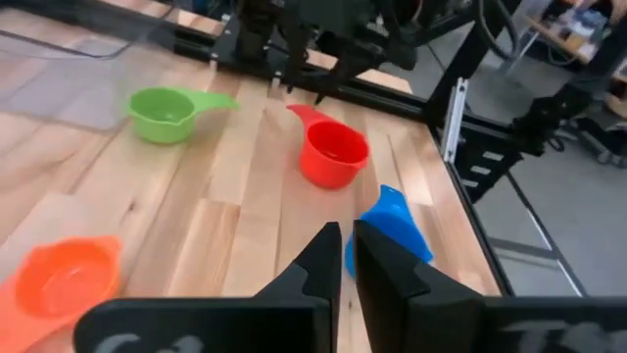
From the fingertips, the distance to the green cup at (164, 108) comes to 37 centimeters.
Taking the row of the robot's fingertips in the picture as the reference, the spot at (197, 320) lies below it.
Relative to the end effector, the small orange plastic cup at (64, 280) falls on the left.
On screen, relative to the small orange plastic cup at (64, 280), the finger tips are higher.
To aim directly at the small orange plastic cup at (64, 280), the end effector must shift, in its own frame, down.
